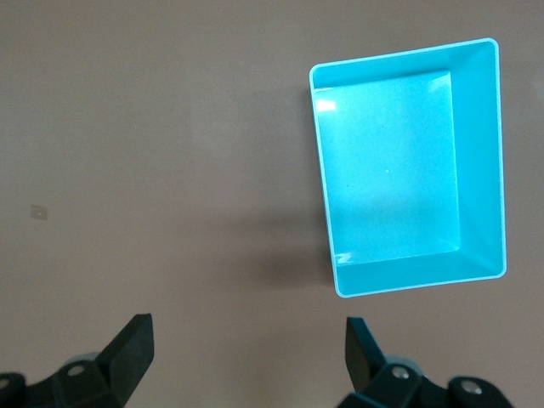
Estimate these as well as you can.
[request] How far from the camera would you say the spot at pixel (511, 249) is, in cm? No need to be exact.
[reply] 55 cm.
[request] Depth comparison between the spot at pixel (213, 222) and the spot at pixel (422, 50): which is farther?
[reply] The spot at pixel (213, 222).
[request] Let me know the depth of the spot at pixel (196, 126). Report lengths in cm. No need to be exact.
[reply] 53 cm.
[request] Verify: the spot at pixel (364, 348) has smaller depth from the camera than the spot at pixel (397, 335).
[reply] Yep.
